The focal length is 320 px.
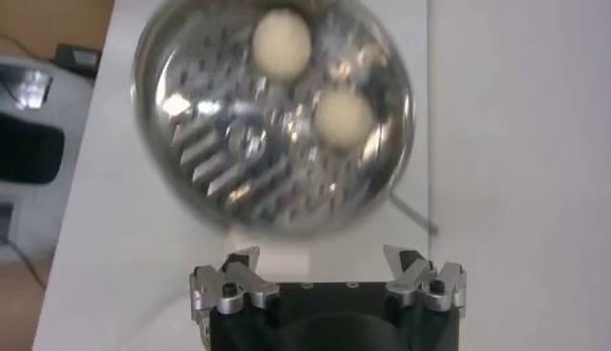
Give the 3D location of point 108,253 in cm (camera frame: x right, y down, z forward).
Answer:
(-28.4, 10.2, 44.3)

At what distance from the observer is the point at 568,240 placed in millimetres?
673

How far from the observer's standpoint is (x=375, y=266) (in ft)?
1.800

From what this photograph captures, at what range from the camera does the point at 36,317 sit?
38.35 inches

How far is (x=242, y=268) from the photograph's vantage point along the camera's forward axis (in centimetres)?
17.6

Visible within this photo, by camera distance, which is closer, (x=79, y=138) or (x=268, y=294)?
(x=268, y=294)

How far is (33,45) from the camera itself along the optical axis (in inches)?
44.26

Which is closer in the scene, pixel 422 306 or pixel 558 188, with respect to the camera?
pixel 422 306

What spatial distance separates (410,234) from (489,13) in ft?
1.740

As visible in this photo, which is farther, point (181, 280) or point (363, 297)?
point (181, 280)

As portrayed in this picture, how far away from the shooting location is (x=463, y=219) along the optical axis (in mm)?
605

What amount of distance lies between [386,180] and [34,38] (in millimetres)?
1420

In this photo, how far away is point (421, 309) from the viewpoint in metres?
0.148

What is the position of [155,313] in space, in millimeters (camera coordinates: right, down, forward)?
(-218, 188, 445)

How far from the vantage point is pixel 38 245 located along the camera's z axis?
84.2cm

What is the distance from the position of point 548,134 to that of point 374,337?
78.9 centimetres

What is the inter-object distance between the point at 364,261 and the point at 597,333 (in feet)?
1.769
